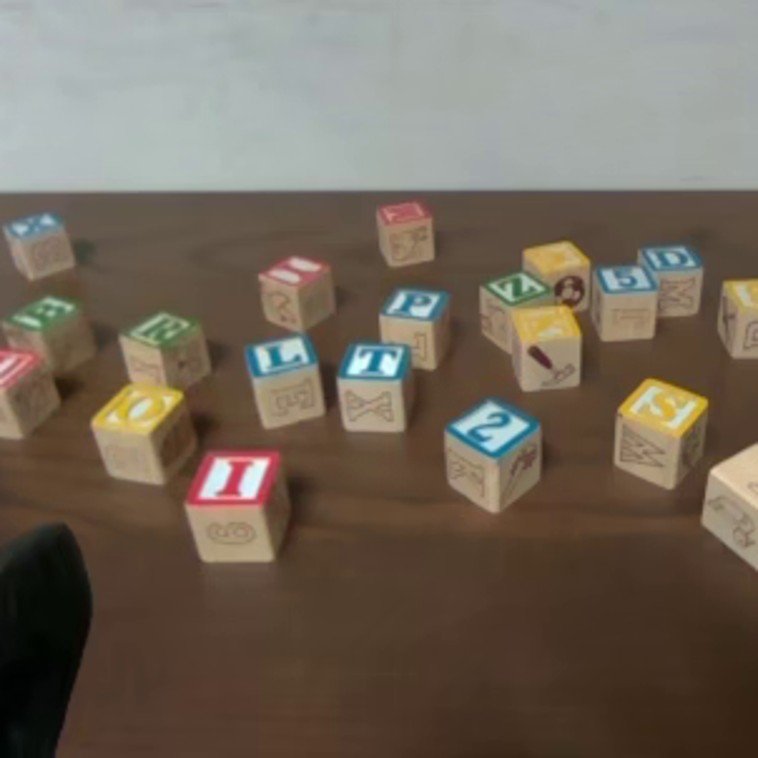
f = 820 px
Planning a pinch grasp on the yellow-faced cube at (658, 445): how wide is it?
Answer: I'd estimate 3.8 centimetres.
